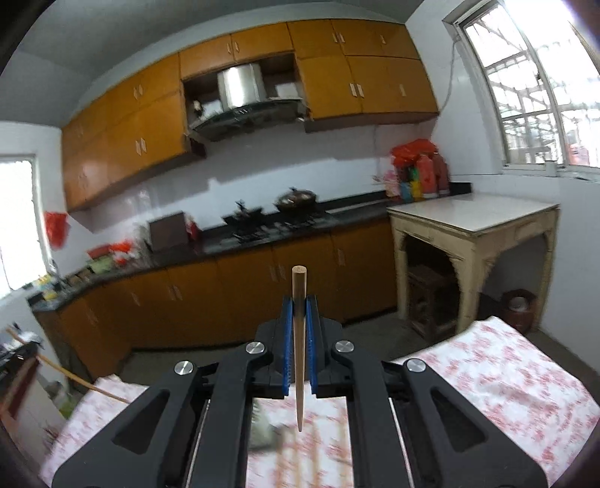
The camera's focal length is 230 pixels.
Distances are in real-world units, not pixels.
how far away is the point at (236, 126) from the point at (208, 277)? It comes to 113 centimetres.
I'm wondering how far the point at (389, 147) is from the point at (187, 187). Roughly 187 centimetres.
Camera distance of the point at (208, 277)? Estimated at 146 centimetres.
